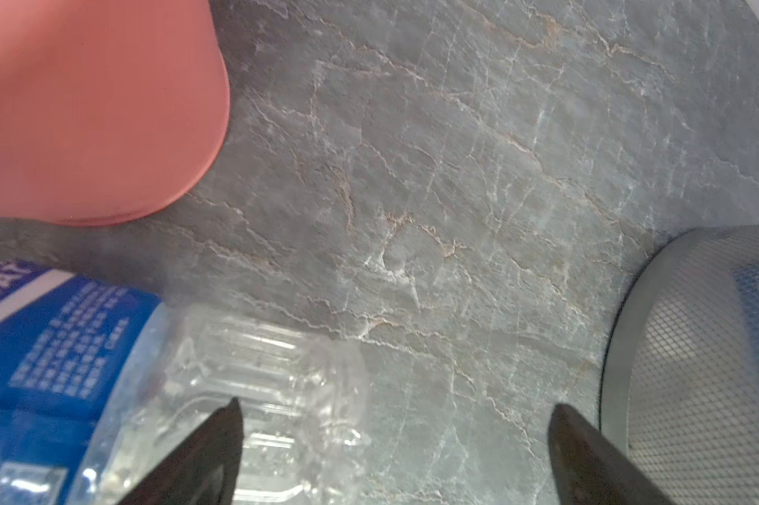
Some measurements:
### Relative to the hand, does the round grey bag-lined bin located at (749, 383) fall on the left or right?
Right, that's it.

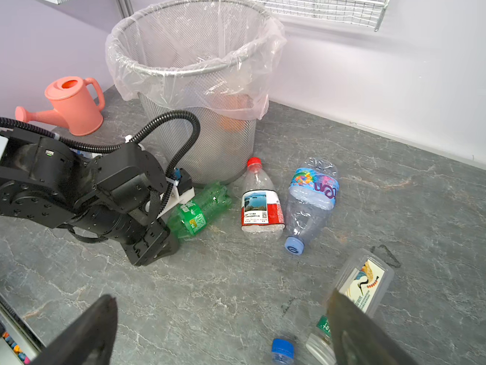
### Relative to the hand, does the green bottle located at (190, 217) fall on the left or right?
Left, that's it.

